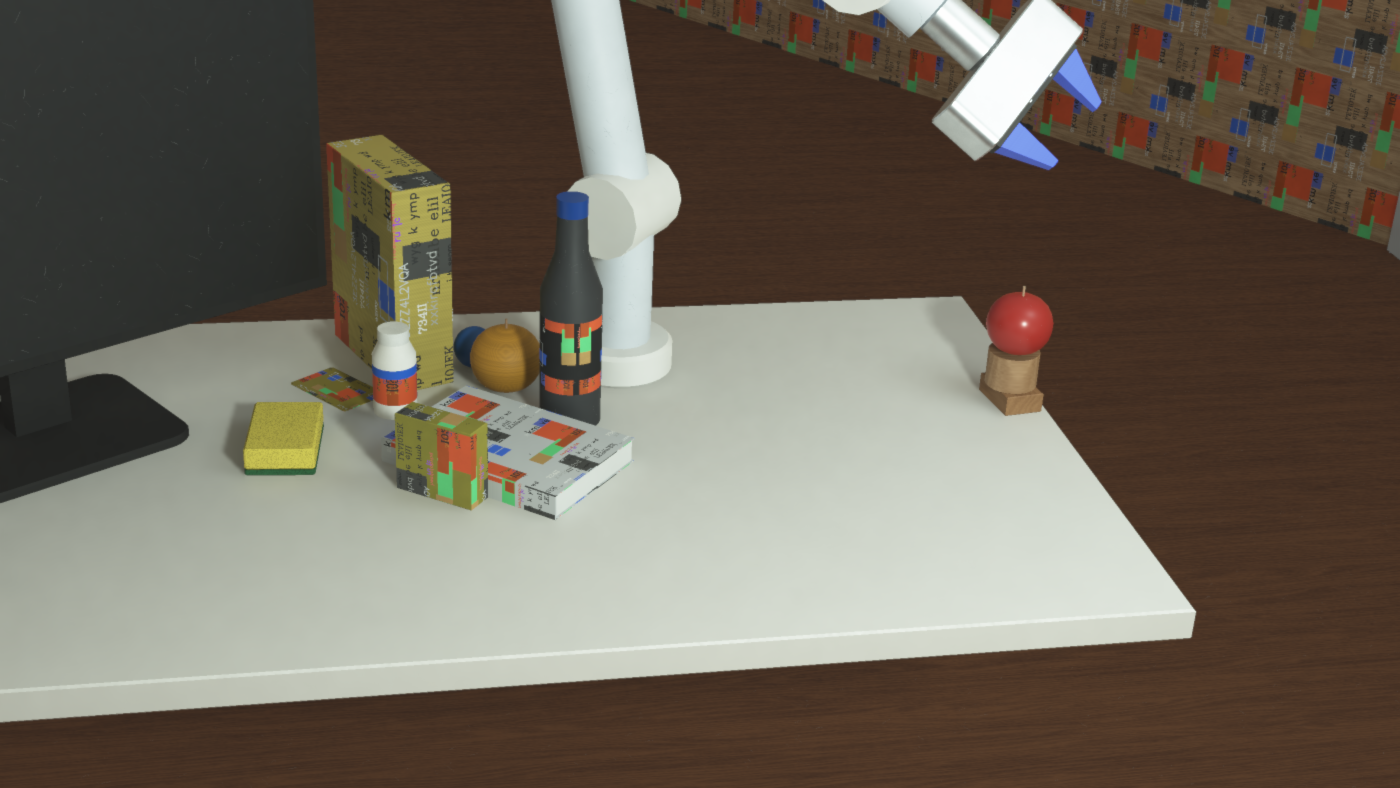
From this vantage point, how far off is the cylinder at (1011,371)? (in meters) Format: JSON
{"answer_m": 1.92}
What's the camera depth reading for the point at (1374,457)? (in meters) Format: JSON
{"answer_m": 3.41}
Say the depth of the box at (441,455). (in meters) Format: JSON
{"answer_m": 1.71}
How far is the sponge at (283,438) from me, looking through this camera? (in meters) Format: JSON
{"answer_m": 1.77}
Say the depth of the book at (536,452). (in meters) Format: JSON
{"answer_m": 1.77}
